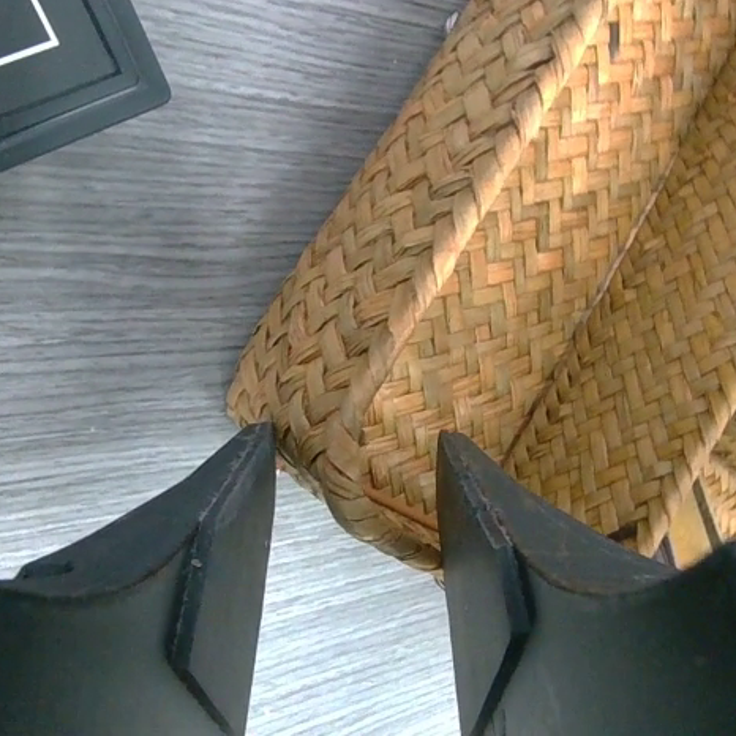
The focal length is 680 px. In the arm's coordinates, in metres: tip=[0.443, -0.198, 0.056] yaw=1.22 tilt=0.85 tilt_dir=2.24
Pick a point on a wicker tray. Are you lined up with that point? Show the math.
Wicker tray: pixel (642, 266)
Where the gripper would land if lowered vertically: (284, 409)
Error right in the picture: about 0.118 m
Error up in the picture: about 0.036 m
Picture right, in the arm's axes = (cos(yaw), sin(yaw)) = (cos(1.22), sin(1.22)) = (0.344, 0.939)
Picture up, in the arm's axes = (-sin(yaw), cos(yaw)) = (-0.939, 0.344)
Move = error right * picture right + error up * picture up = 0.118 * (0.344, 0.939) + 0.036 * (-0.939, 0.344) = (0.007, 0.123) m
Target = tip + move = (0.443, -0.198) + (0.007, 0.123) = (0.450, -0.075) m
Length of the move = sqrt(0.007^2 + 0.123^2) = 0.123 m
Lined up (within 0.02 m)? 0.123 >= 0.02, so no
